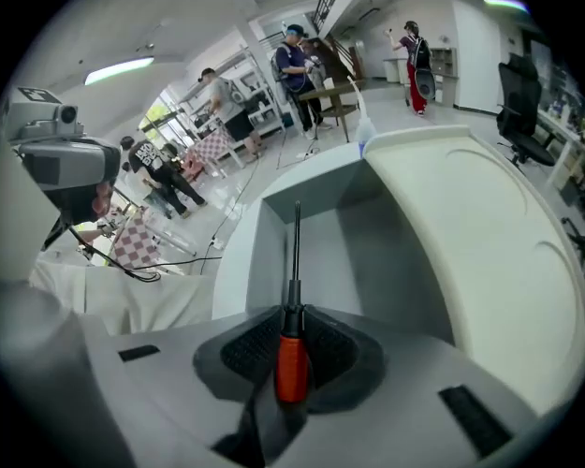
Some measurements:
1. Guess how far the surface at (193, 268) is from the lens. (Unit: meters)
about 1.292 meters
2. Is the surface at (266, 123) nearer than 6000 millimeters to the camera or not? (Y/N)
Y
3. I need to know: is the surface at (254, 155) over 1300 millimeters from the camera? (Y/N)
Y
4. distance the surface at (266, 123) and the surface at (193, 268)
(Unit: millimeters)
about 3133 millimeters
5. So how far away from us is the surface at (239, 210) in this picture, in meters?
about 1.493 meters
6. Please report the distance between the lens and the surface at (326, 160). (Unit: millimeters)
about 222 millimeters
